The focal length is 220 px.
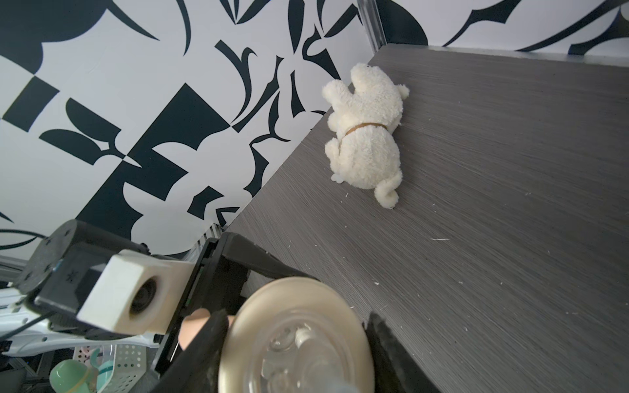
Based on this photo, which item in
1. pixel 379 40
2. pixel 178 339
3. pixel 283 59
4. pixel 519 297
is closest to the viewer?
pixel 178 339

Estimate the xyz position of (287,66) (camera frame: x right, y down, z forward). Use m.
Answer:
(-0.041, -0.327, 0.587)

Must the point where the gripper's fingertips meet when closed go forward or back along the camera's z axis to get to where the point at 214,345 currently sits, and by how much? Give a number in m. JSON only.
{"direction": "back", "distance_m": 0.017}

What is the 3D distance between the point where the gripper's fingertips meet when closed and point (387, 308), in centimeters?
29.5

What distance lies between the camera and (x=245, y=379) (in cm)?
7.5

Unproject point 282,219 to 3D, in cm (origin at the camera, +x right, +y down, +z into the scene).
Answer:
(-5.1, 5.1, 55.1)

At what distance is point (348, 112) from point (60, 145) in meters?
0.58

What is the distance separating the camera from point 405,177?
0.41m

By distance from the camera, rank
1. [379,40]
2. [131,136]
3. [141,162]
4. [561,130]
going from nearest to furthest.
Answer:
[561,130], [131,136], [141,162], [379,40]

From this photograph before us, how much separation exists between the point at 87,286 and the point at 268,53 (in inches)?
22.88

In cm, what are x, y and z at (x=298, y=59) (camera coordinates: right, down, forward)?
(-1.2, -34.8, 59.1)

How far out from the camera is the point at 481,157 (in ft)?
1.18

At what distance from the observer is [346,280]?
392 millimetres

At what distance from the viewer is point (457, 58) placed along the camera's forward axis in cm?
46.7

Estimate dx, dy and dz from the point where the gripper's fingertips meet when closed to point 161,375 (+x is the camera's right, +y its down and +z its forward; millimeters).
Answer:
(-101, 66, 60)

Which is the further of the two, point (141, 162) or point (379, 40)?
point (379, 40)

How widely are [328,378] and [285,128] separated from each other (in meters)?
0.65

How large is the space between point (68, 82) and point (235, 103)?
12.15 inches

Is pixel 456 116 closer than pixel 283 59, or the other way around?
pixel 456 116

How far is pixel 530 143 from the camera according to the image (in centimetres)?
32.8

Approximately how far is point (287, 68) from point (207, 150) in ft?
0.98

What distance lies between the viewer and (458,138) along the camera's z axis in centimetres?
39.2

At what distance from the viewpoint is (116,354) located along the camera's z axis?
53.9 centimetres

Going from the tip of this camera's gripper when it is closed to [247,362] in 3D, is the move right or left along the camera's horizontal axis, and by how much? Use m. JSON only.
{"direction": "left", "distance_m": 0.020}

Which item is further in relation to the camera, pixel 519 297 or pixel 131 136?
pixel 131 136

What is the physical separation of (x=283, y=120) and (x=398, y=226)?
0.44 meters

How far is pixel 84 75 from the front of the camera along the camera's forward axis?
0.41 m
